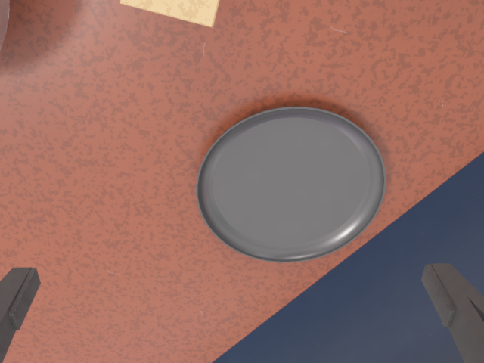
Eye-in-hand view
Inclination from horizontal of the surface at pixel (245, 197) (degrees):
0 deg
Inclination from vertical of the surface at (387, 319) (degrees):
0 deg
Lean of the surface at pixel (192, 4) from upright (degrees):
90 deg
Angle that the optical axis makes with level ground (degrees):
57 deg
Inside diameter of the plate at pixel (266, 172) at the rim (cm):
13.6 cm
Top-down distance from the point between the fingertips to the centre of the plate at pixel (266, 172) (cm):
12.6 cm
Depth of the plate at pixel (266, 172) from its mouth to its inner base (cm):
0.9 cm
